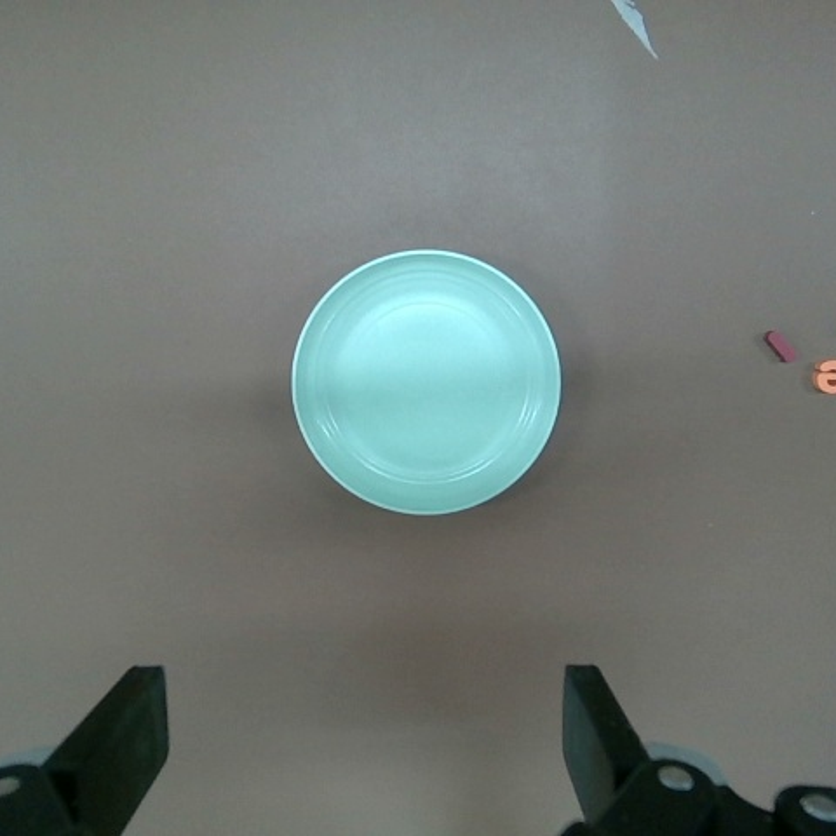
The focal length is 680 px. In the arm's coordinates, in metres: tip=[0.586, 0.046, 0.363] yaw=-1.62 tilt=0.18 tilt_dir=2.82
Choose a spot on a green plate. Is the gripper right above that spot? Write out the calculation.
Green plate: at (425, 382)
Going straight down, the gripper lands at: (419, 383)
Gap right in the picture ≈ 0.005 m
Gap up in the picture ≈ 0.000 m
Picture right, in the arm's axes = (cos(yaw), sin(yaw)) = (cos(-1.62), sin(-1.62)) = (-0.049, -0.999)
Picture up, in the arm's axes = (-sin(yaw), cos(yaw)) = (0.999, -0.049)
Move = gap right · picture right + gap up · picture up = 0.005 · (-0.049, -0.999) + 0.000 · (0.999, -0.049) = (0.000, -0.005) m
Target = tip + move = (0.586, 0.046) + (0.000, -0.005) = (0.586, 0.041) m
Length of the move = √(0.000² + (-0.005)²) = 0.005 m
Lined up (within 0.02 m)? 0.005 < 0.02, so yes
